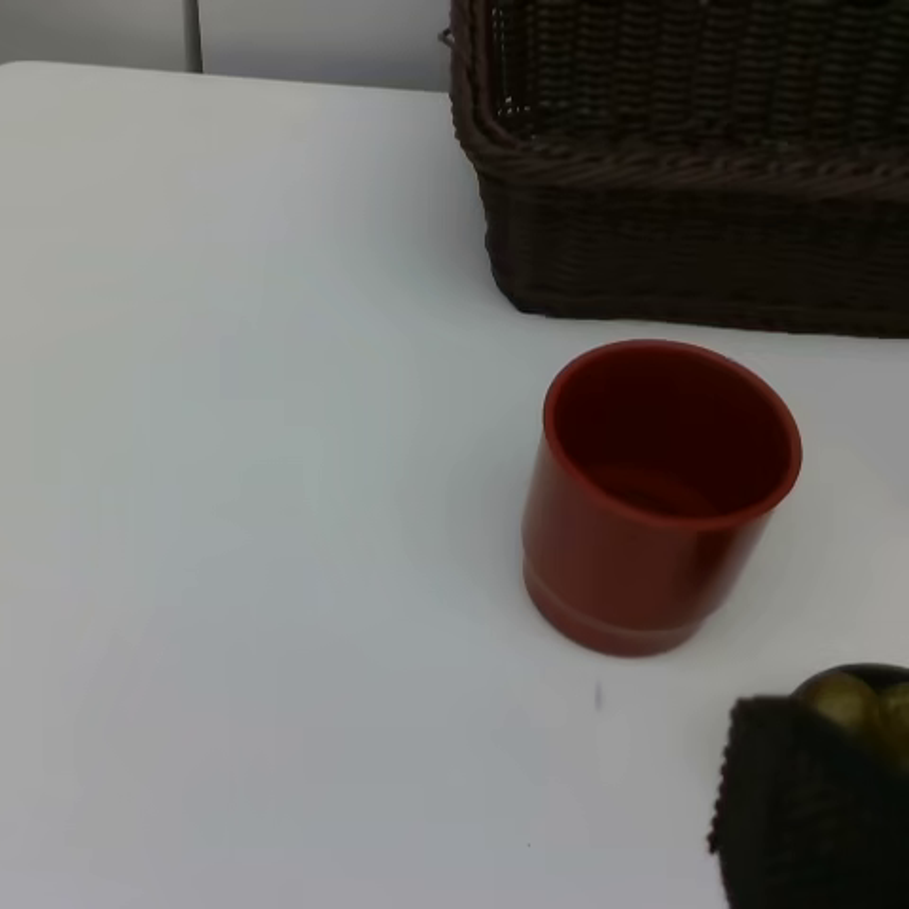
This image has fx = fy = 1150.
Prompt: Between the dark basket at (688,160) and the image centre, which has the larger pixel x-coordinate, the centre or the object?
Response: the object

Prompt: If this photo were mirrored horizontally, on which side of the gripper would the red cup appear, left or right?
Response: left

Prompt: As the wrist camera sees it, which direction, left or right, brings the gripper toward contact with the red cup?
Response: right

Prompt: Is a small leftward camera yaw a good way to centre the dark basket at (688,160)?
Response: no

